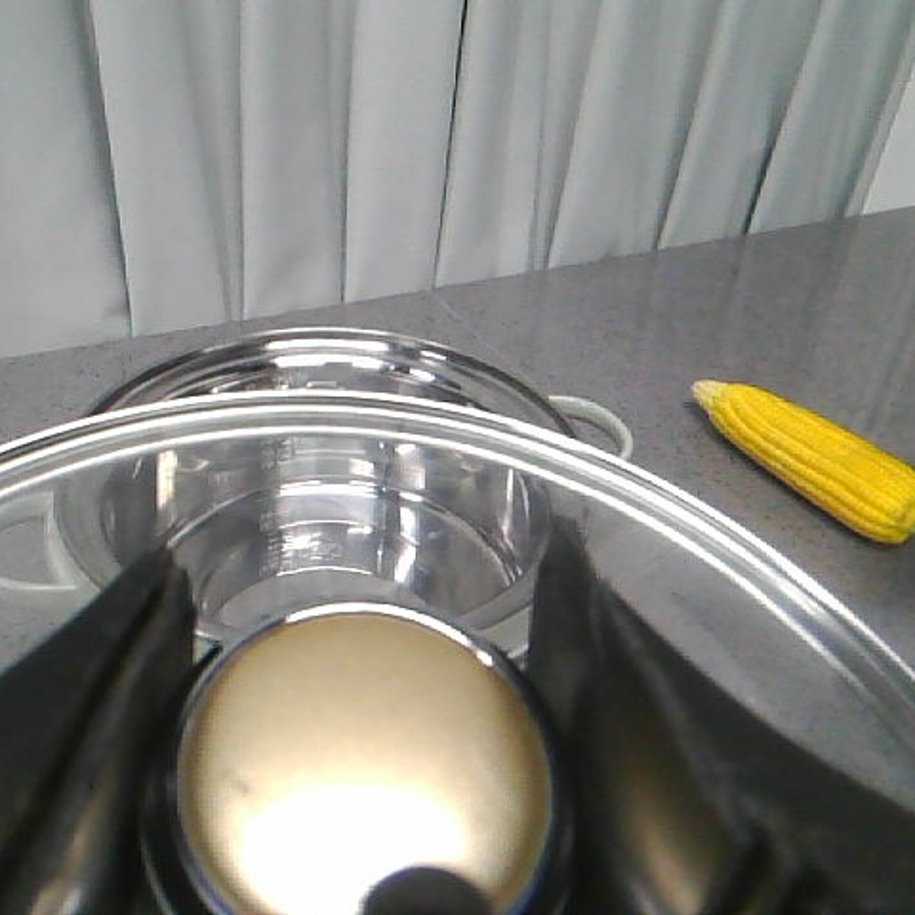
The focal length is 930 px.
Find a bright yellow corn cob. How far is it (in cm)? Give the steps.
Pixel: (856, 481)
Endpoints: (791, 485), (829, 421)
Apparent span = √((829 − 791)² + (485 − 421)²) = 74 px
Actual span ≈ 5.0 cm
Distance = focal length × actual span ÷ apparent span = 930 × 5.0 ÷ 74 = 62.8 cm
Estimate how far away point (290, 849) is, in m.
0.083
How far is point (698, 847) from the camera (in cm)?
7.4
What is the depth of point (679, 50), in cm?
84.6
